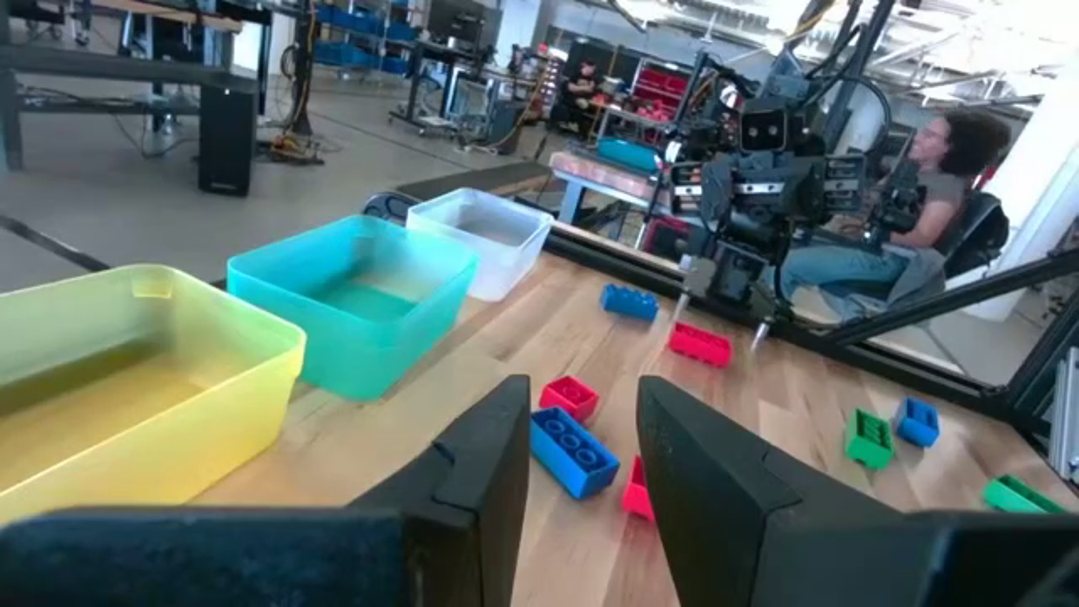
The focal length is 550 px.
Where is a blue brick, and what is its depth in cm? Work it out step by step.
Location: (570, 454)
Edge pixels: (551, 470), (587, 432)
Size in pixels = √((587 - 551)² + (470 - 432)²) = 52 px
Physical size ≈ 3.4 cm
Distance from the camera = focal length · physical size / size in pixels = 550 · 3.4 / 52 = 36.0 cm
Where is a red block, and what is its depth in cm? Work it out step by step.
Location: (698, 344)
Edge pixels: (672, 335), (731, 355)
Size in pixels = √((731 - 672)² + (355 - 335)²) = 62 px
Physical size ≈ 6.5 cm
Distance from the camera = focal length · physical size / size in pixels = 550 · 6.5 / 62 = 57.7 cm
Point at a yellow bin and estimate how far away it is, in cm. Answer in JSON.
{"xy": [152, 365], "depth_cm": 33.4}
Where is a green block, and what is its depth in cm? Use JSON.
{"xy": [870, 447], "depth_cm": 46.7}
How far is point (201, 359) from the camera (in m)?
0.33
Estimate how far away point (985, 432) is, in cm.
61.9
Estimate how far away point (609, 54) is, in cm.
477.6
